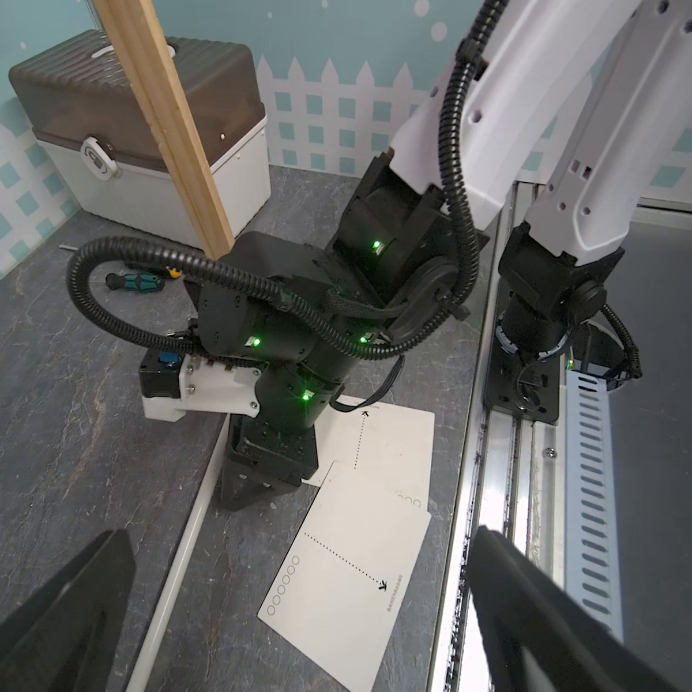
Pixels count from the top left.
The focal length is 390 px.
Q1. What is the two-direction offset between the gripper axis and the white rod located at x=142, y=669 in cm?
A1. Left 12.2 cm; down 27.1 cm

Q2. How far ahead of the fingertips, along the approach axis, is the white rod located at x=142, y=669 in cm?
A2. Around 10.0 cm

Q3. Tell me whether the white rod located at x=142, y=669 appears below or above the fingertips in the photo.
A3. Below

